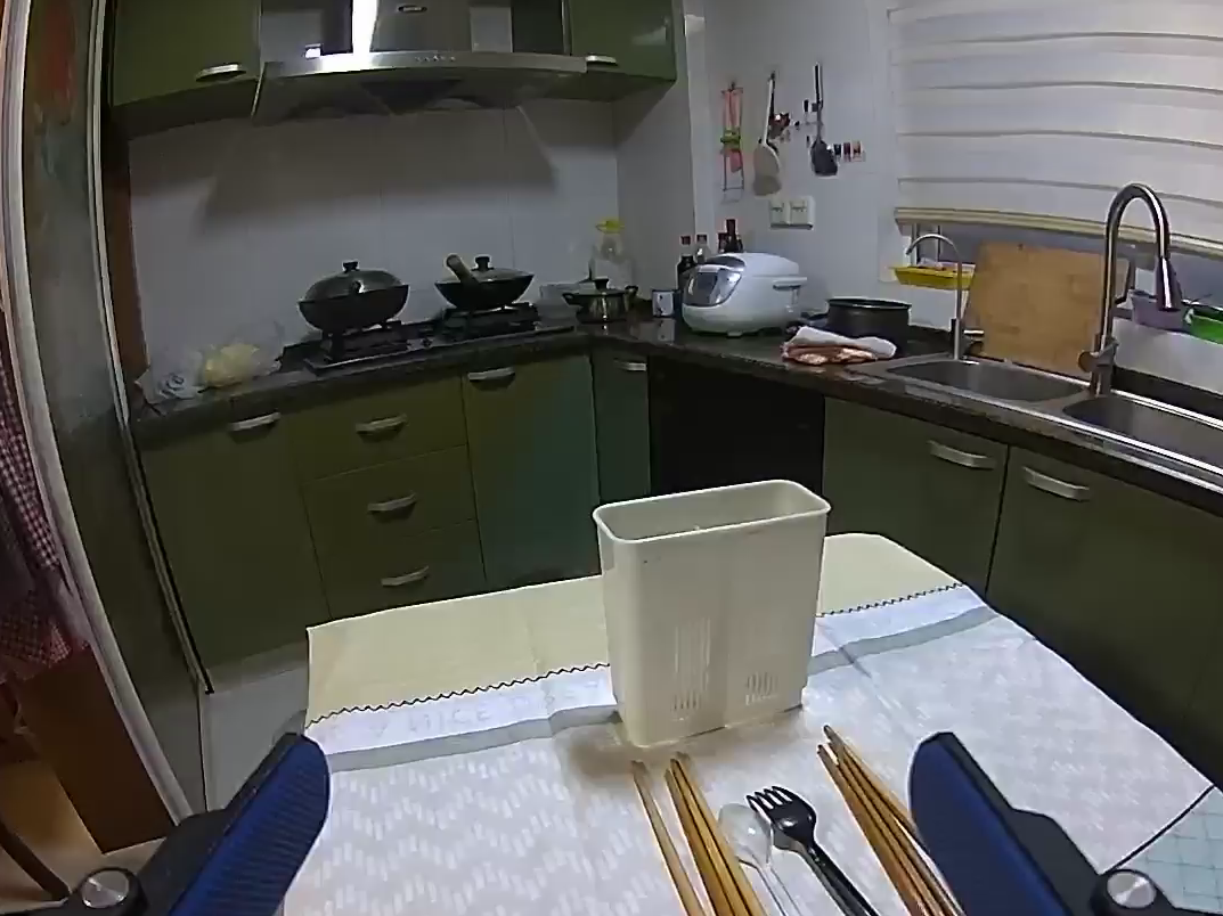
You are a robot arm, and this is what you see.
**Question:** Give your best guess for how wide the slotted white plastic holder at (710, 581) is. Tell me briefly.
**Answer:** About 13.9 cm, judging by the image.

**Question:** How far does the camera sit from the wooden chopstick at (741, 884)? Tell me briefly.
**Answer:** 34.9 cm from the camera.

